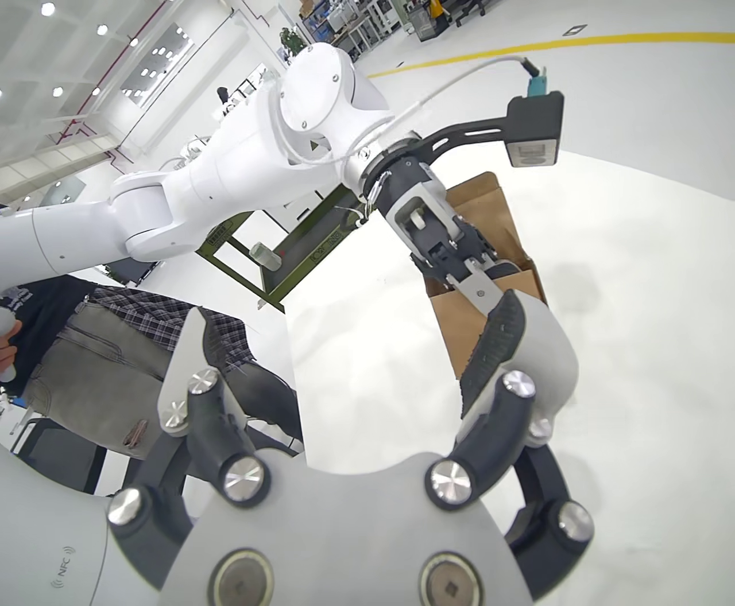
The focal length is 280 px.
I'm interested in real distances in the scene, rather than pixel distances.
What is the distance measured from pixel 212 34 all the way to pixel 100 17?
1.816 meters

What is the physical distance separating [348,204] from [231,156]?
0.999 m

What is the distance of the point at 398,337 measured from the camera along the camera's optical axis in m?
0.428

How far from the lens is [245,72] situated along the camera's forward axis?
5335 mm

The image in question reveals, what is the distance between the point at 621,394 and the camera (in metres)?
0.226

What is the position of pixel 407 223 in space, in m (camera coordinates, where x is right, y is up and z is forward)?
(0.040, 0.054, 0.217)

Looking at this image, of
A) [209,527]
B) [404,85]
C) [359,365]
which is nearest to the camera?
[209,527]

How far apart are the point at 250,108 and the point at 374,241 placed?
382 mm

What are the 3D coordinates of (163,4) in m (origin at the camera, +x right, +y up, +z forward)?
(-3.486, 5.184, 4.414)

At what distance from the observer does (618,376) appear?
235 mm

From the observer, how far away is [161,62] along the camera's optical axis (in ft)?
15.952

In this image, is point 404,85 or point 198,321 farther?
point 404,85

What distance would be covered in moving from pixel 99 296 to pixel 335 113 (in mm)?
701

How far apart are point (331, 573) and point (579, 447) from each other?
11.25 inches

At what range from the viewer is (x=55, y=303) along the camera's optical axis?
20.88 inches

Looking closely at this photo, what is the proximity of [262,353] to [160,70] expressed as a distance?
20.702ft

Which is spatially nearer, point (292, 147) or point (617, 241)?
point (292, 147)

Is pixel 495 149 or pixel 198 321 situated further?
pixel 495 149

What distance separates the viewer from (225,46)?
16.519 feet

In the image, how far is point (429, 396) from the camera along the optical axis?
345 mm

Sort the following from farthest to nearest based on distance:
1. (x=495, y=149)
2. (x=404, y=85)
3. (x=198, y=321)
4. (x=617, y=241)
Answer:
(x=404, y=85) → (x=495, y=149) → (x=617, y=241) → (x=198, y=321)

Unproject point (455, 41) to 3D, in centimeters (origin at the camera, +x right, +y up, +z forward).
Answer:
(125.1, 315.7, 325.4)

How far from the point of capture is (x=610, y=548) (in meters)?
0.179
